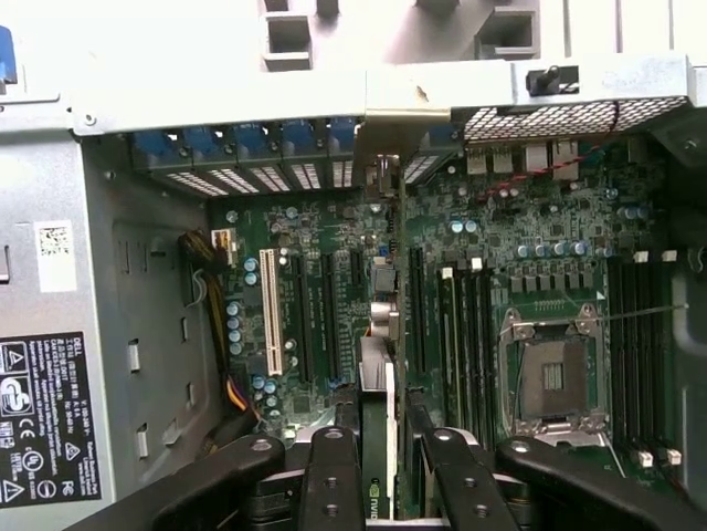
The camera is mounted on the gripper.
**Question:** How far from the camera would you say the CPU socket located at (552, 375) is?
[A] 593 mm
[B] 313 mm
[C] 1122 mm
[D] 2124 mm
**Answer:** [B]

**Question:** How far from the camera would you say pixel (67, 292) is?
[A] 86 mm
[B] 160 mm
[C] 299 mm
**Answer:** [B]

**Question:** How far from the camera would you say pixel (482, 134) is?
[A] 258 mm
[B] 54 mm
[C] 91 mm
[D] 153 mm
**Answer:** [A]

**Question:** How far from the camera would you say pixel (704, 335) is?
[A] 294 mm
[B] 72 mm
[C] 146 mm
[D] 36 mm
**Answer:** [A]

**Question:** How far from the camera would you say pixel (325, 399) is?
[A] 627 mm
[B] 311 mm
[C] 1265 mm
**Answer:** [B]

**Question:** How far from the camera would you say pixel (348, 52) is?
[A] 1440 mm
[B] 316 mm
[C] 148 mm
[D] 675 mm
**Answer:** [B]

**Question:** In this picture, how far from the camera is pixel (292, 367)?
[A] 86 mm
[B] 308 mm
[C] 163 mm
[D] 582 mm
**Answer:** [B]

